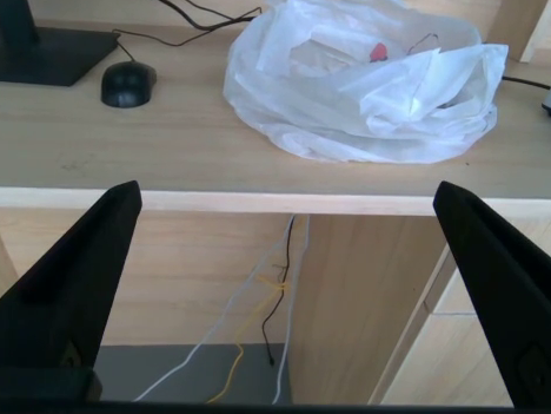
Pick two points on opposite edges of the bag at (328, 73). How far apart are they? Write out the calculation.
Actual size ≈ 25.8 cm
Opposite edges: (226, 70), (501, 80)
Apparent size = √((501 − 226)² + (80 − 70)²) = 275 px
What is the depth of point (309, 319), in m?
0.910
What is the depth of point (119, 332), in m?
1.182
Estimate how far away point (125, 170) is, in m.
0.309
